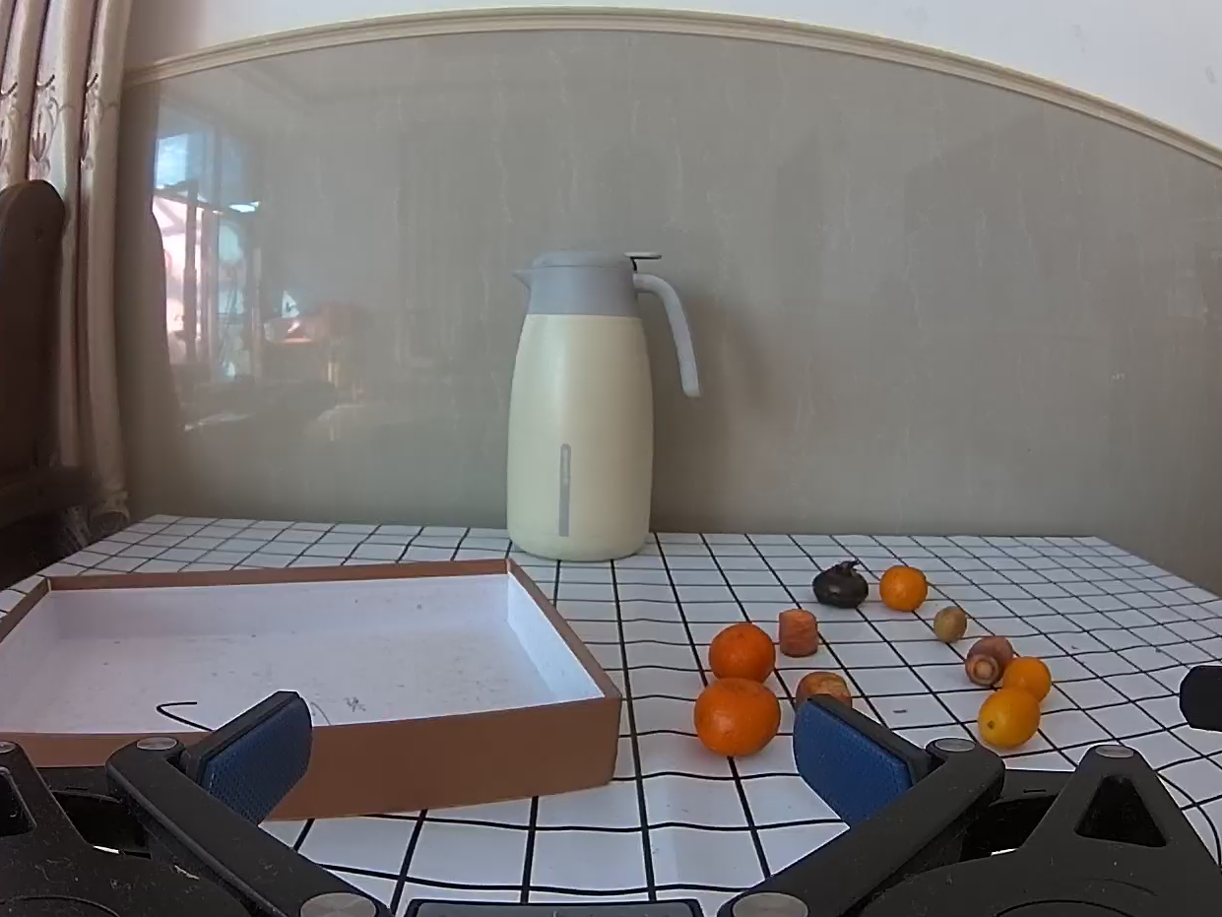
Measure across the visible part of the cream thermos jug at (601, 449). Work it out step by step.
Actual size ≈ 26.9 cm
Edge pixels: (597, 558), (610, 254)
Size in pixels = √((610 − 597)² + (558 − 254)²) = 304 px
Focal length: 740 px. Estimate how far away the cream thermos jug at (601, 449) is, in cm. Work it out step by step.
Distance = focal length × actual size / size in pixels = 740 × 26.9 / 304 = 65.5 cm
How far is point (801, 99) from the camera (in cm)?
68.2
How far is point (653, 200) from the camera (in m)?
0.72
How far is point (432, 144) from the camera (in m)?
0.72
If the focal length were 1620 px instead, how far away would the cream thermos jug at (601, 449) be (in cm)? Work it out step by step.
Distance = focal length × actual size / size in pixels = 1620 × 26.9 / 304 = 143.3 cm
